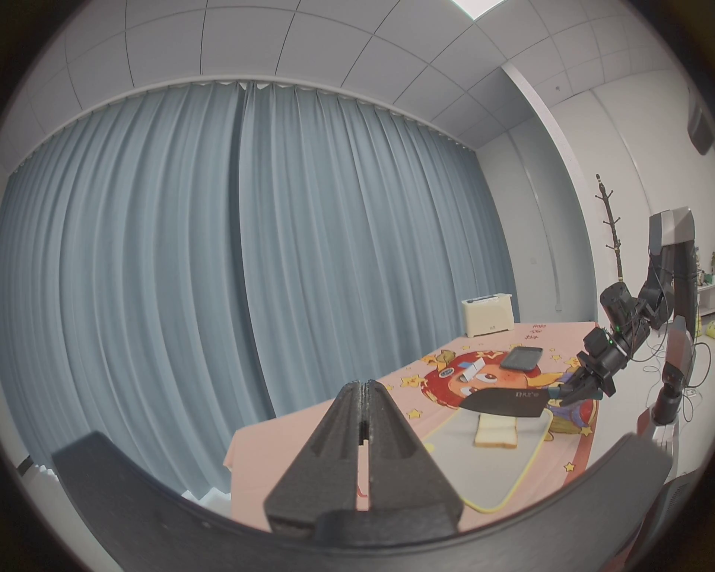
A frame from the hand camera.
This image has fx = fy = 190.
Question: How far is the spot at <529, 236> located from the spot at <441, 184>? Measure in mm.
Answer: 1612

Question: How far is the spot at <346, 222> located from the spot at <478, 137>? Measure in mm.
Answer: 2773

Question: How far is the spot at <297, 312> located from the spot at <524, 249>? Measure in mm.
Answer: 3022

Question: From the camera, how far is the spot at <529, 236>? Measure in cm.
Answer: 209.8

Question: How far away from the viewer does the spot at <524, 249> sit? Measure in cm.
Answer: 219.8

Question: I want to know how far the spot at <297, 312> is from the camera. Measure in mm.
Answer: 1006

